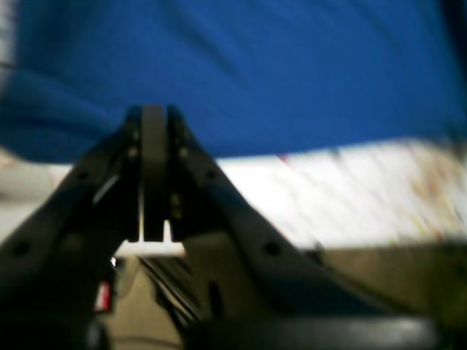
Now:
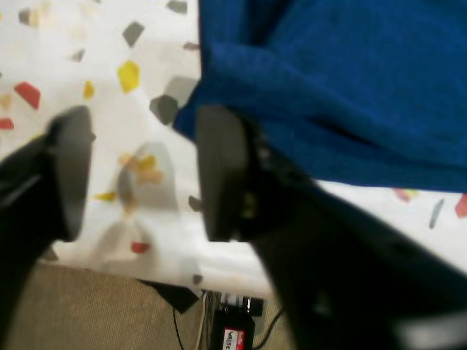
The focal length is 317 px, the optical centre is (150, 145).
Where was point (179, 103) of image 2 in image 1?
out of view
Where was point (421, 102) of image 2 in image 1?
[162, 101]
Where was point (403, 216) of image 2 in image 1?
hidden
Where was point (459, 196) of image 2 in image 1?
hidden
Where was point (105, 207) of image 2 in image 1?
out of view
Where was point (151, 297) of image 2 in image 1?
hidden
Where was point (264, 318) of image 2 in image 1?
[126, 269]
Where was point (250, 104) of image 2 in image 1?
[28, 106]
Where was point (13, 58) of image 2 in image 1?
out of view
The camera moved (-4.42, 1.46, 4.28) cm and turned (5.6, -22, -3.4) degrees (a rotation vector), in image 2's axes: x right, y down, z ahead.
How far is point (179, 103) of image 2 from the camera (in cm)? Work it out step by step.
Same point in image 1: out of view, so can't triangulate
Depth by eye ≈ 15.4 cm
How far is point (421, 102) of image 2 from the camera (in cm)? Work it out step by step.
Same point in image 1: (162, 101)
Lens distortion: small
With the camera's turn undone = (162, 101) rotated by (-5.6, 22, 3.4) degrees = (294, 135)
Parallax in x = 294 - 421 = -127 px
Pixels from centre = 294 - 150 = 144 px
Depth = (focal length * move right - pixels from centre * move ahead) / parallax = (317 * (-4.42) - 144 * 4.28) / (-127) = (-1401.14 - 616.32) / (-127) = -2017.46 / (-127) = 15.9 cm
